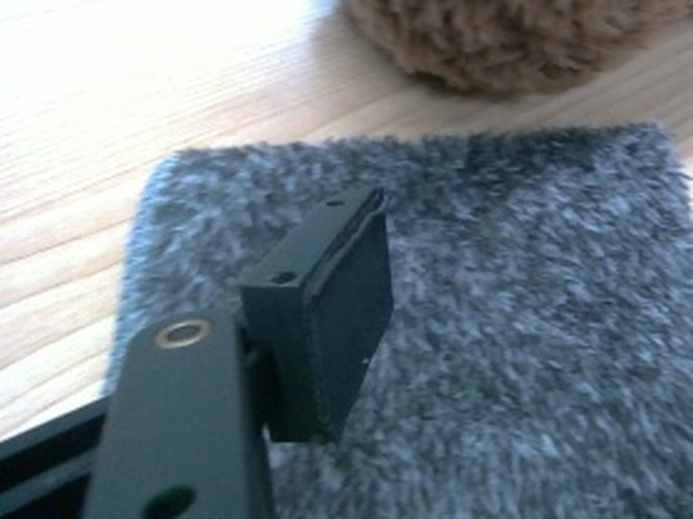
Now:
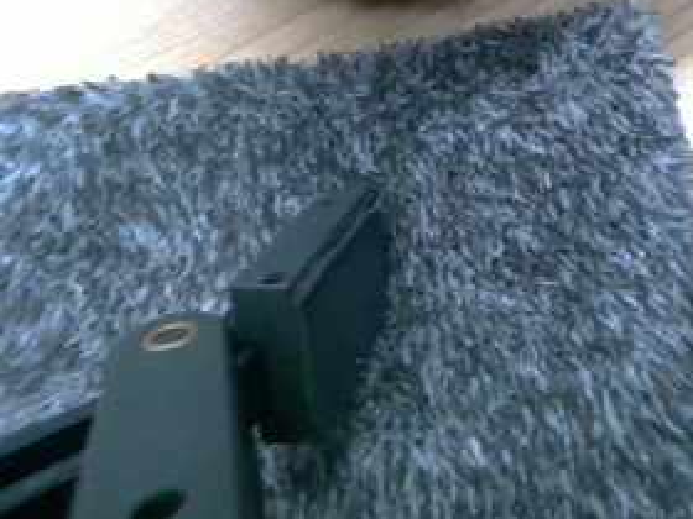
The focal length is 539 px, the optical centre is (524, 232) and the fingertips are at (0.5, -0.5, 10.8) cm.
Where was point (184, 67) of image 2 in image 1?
[281, 135]
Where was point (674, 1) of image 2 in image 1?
[675, 114]
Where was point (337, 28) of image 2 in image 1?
[416, 110]
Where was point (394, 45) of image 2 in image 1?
[481, 135]
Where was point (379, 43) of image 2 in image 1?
[465, 132]
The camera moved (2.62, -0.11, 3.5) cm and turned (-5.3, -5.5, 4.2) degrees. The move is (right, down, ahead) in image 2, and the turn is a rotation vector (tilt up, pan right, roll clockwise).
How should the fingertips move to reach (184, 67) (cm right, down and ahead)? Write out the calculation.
In image 1: (281, 135)
Lens distortion: small
With the camera's turn undone = (281, 135) rotated by (5.3, 5.5, -4.2) degrees = (329, 103)
Disparity in x = 329 − 184 = 145 px
Pixels from centre = 329 − 524 = -195 px
Depth = (focal length × move right − pixels from centre × move ahead) ÷ disparity = (539 × 2.62 − (-195) × 3.5) ÷ 145 = (1412.18 − (-682.5)) ÷ 145 = 2094.68 ÷ 145 = 14.4 cm
Right of the camera = (x − centre x) × depth ÷ focal length = (184 − 524) × 14.4 ÷ 539 = -9.1 cm
Down from the camera = (y − centre y) × depth ÷ focal length = (67 − 232) × 14.4 ÷ 539 = -4.4 cm
From the fingertips = (right, down, depth) − fingertips = (-9.1, -4.4, 14.4) − (0.5, -0.5, 10.8) = (-9.6, -3.9, 3.6) cm
Would the fingertips close on that exact spot? no
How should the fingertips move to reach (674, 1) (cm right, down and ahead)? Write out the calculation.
In image 1: (675, 114)
Lens distortion: small
With the camera's turn undone = (675, 114) rotated by (5.3, 5.5, -4.2) degrees = (726, 42)
Disparity in x = 726 − 674 = 52 px
Pixels from centre = 726 − 524 = 202 px
Depth = (focal length × move right − pixels from centre × move ahead) ÷ disparity = (539 × 2.62 − 202 × 3.5) ÷ 52 = (1412.18 − 707) ÷ 52 = 705.18 ÷ 52 = 13.6 cm
Right of the camera = (x − centre x) × depth ÷ focal length = (674 − 524) × 13.6 ÷ 539 = 3.8 cm
Down from the camera = (y − centre y) × depth ÷ focal length = (1 − 232) × 13.6 ÷ 539 = -5.8 cm
From the fingertips = (right, down, depth) − fingertips = (3.8, -5.8, 13.6) − (0.5, -0.5, 10.8) = (3.3, -5.3, 2.8) cm
Would the fingertips close on that exact spot? no
